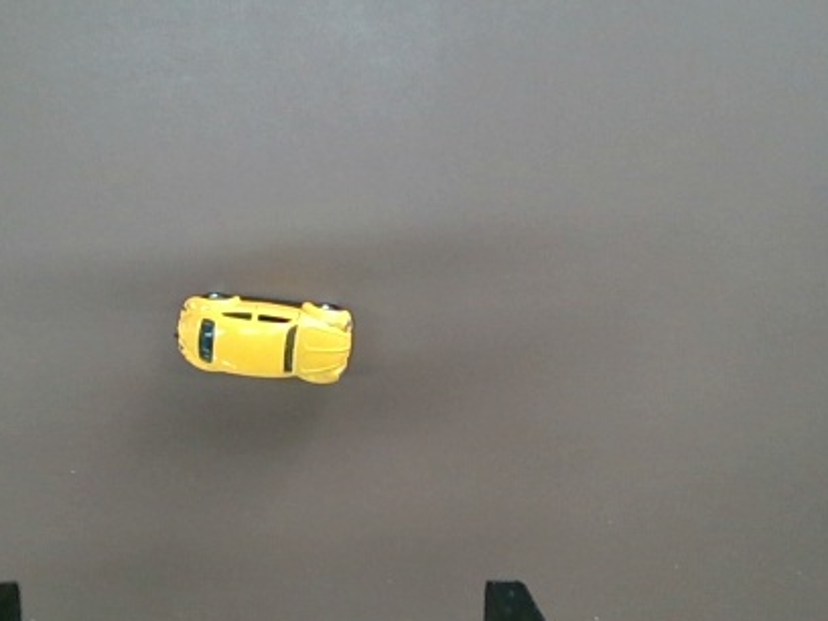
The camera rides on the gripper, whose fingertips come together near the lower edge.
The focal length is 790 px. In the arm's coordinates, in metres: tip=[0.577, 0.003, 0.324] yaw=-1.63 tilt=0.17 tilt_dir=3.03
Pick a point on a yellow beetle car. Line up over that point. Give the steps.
Yellow beetle car: at (228, 333)
Where the gripper would land: (291, 264)
Error right in the image ~ -0.037 m
Error up in the image ~ -0.033 m
Image right, in the arm's axes = (cos(yaw), sin(yaw)) = (cos(-1.63), sin(-1.63)) = (-0.059, -0.998)
Image up, in the arm's axes = (-sin(yaw), cos(yaw)) = (0.998, -0.059)
Move = error right * image right + error up * image up = -0.037 * (-0.059, -0.998) + (-0.033) * (0.998, -0.059) = (-0.031, 0.039) m
Goal = tip + move = (0.577, 0.003) + (-0.031, 0.039) = (0.546, 0.042) m
Length of the move = sqrt((-0.031)**2 + 0.039**2) = 0.050 m
Lined up already (within 0.02 m)? 0.050 >= 0.02, so no
